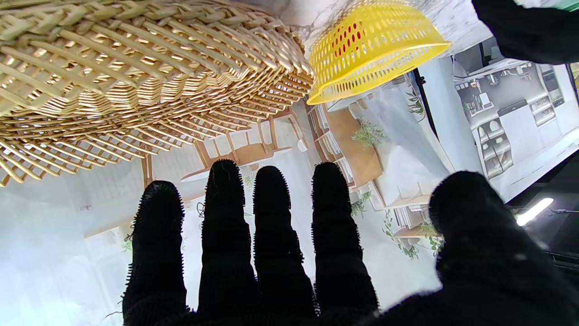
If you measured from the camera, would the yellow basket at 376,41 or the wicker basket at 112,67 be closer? the wicker basket
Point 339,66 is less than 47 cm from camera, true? yes
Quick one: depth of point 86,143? 27.6 cm
